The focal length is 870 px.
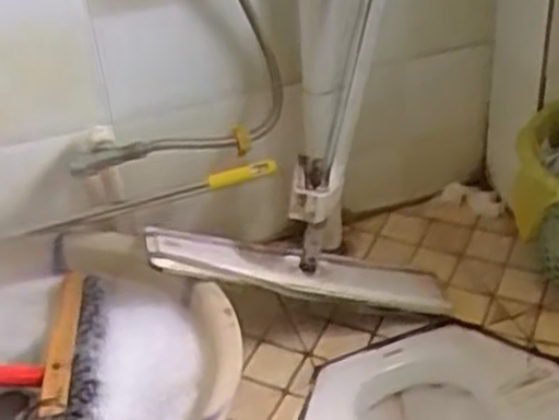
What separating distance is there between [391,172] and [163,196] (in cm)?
40.9

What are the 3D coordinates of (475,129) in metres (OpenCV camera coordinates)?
(0.342, -0.141, 1.496)

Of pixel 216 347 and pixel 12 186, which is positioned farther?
pixel 12 186

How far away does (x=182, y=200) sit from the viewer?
49.97 inches

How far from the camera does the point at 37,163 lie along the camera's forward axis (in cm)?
117.7

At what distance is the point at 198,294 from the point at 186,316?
0.033 metres

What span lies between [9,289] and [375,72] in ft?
1.935

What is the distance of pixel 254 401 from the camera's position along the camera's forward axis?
47.48 inches

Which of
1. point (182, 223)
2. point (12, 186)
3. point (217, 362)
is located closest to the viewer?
point (217, 362)

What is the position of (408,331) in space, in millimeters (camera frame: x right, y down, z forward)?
(187, 177, 1249)

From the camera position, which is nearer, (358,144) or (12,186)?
(12,186)

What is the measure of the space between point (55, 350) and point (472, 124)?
30.70 inches

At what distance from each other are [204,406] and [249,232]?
1.424 feet

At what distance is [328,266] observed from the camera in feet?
4.082

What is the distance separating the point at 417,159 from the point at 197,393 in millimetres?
607

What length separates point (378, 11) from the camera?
1.155 meters

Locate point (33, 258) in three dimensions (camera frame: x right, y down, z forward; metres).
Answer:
(-0.340, 0.067, 1.250)

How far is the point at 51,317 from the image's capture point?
3.826ft

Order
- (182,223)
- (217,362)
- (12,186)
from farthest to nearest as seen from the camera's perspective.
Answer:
(182,223) > (12,186) > (217,362)

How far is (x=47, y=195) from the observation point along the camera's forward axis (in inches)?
46.93

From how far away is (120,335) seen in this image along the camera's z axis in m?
1.148

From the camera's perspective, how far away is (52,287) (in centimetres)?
123.3

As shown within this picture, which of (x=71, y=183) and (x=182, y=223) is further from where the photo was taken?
(x=182, y=223)
